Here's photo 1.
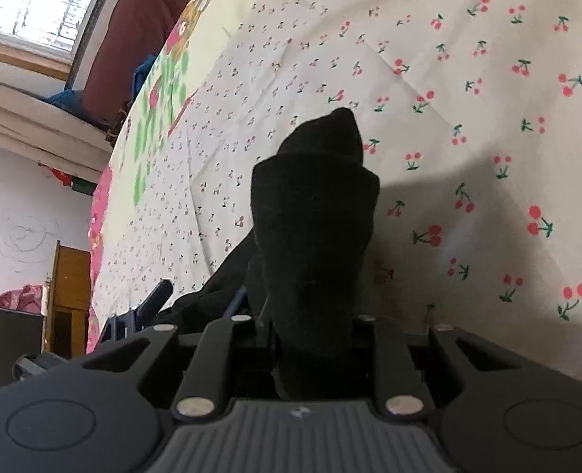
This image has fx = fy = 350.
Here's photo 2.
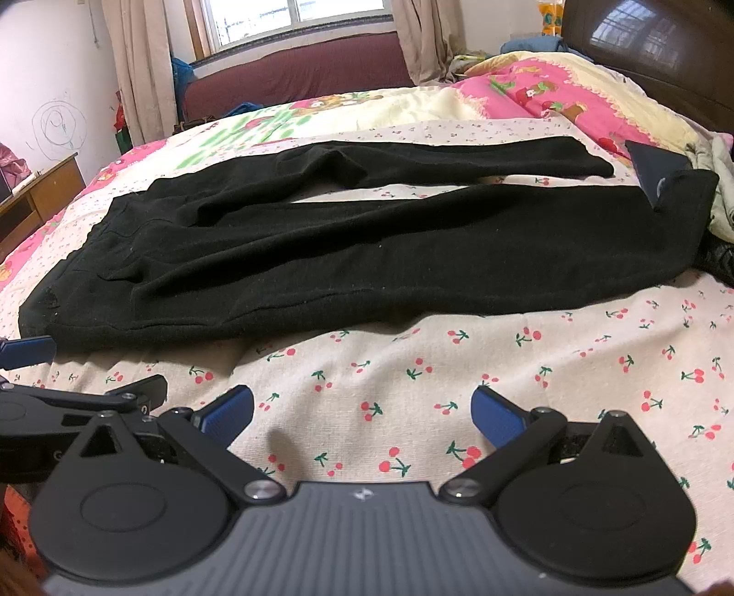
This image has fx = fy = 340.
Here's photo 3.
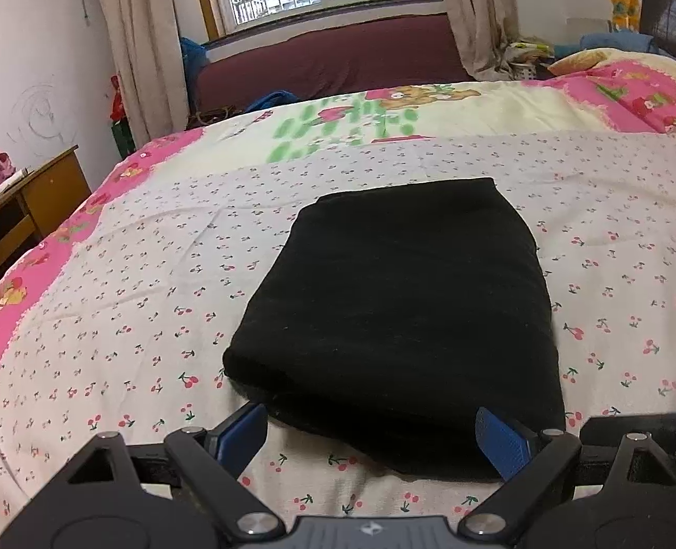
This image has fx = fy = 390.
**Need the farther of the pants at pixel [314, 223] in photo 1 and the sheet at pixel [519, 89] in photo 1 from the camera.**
the sheet

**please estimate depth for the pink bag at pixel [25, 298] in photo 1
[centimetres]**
172.6 cm

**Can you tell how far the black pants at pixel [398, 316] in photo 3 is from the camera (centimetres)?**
22.0 cm

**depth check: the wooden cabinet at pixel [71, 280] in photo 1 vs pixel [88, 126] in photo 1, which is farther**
pixel [88, 126] in photo 1

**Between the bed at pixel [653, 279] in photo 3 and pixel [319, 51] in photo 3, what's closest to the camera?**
the bed at pixel [653, 279] in photo 3

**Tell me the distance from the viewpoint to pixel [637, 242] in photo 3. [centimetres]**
30.6 cm

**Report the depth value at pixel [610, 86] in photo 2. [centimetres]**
53.9 cm

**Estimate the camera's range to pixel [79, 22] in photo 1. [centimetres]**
186.2 cm

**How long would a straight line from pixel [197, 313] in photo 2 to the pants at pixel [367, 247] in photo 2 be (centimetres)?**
14.9 cm

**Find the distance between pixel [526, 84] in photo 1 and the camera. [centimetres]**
14.9 cm

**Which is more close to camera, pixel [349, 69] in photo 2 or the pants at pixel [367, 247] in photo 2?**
the pants at pixel [367, 247] in photo 2

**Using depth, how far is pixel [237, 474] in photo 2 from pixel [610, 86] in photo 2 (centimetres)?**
100.5 cm

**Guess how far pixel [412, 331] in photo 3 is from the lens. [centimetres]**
20.9 cm

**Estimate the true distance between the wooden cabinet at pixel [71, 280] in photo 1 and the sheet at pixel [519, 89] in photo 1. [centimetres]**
196.1 cm

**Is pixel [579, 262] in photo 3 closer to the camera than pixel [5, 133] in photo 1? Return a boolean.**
true

